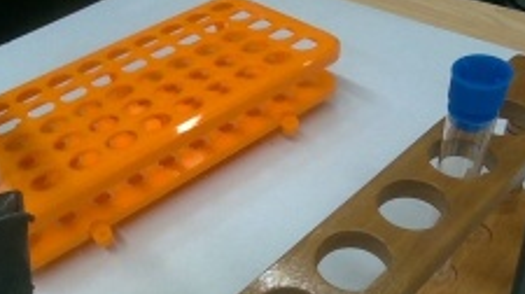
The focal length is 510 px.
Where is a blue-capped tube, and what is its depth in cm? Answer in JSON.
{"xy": [481, 75], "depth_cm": 14.8}
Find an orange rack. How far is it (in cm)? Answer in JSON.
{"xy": [115, 127], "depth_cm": 28.6}
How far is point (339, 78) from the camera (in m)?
0.38
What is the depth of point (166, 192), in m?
0.29
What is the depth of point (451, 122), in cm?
15.7
